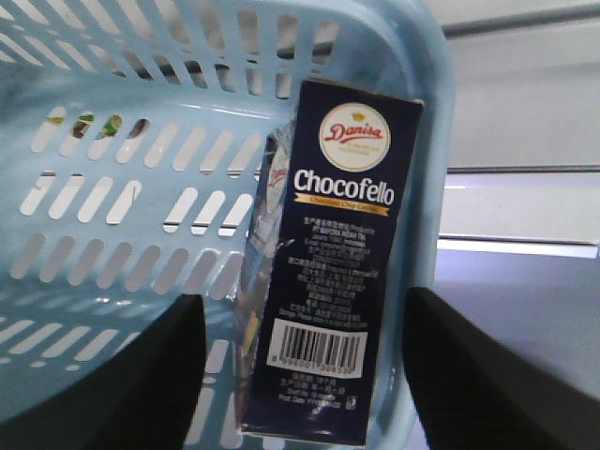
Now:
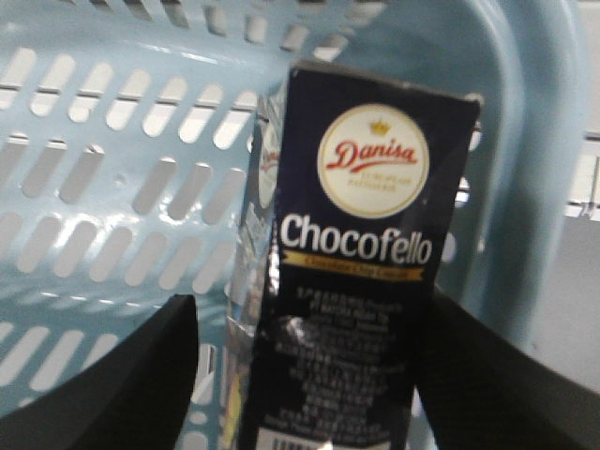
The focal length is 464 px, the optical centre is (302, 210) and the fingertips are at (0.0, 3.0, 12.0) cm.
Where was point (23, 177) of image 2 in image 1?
[78, 207]
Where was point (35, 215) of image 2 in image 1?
[85, 237]
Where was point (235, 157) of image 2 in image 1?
[244, 185]
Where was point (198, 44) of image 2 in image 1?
[214, 100]
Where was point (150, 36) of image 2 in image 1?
[179, 96]
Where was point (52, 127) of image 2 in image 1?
[102, 168]
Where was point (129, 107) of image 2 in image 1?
[162, 150]
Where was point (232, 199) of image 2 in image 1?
[241, 216]
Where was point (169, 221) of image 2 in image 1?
[191, 238]
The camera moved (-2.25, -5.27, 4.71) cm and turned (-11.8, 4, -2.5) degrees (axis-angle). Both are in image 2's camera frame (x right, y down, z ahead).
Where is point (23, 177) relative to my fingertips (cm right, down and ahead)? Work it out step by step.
Same point in image 1: (78, 207)
Lens distortion: small
With the camera's turn undone = (78, 207) rotated by (11.8, -4, 2.5) degrees = (33, 97)
Disparity in y = 97 - 177 = -80 px
Pixels from centre = 97 - 210 = -113 px
Depth = (focal length * move down - pixels from centre * move ahead) / disparity = (464 * (-5.27) - (-113) * 4.71) / (-80) = (-2445.28 - (-532.23)) / (-80) = -1913.05 / (-80) = 23.9 cm
Right of the camera = (x - centre x) * depth / focal length = (23 - 302) * 23.9 / 464 = -14.4 cm
Down from the camera = (y - centre y) * depth / focal length = (177 - 210) * 23.9 / 464 = -1.7 cm
From the fingertips = (right, down, depth) - fingertips = (-14.4, -1.7, 23.9) - (0.0, 3.0, 12.0) = (-14.4, -4.7, 11.9) cm
Would the fingertips close on that exact spot? no
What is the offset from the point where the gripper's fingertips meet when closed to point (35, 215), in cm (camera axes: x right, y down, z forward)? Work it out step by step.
Same point in image 1: (85, 237)
Lens distortion: small
With the camera's turn undone = (85, 237) rotated by (11.8, -4, 2.5) degrees = (42, 129)
Disparity in y = 129 - 215 = -86 px
Pixels from centre = 129 - 210 = -81 px
Depth = (focal length * move down - pixels from centre * move ahead) / disparity = (464 * (-5.27) - (-81) * 4.71) / (-86) = (-2445.28 - (-381.51)) / (-86) = -2063.77 / (-86) = 24.0 cm
Right of the camera = (x - centre x) * depth / focal length = (35 - 302) * 24.0 / 464 = -13.8 cm
Down from the camera = (y - centre y) * depth / focal length = (215 - 210) * 24.0 / 464 = 0.3 cm
From the fingertips = (right, down, depth) - fingertips = (-13.8, 0.3, 24.0) - (0.0, 3.0, 12.0) = (-13.8, -2.7, 12.0) cm
Would the fingertips close on that exact spot? no
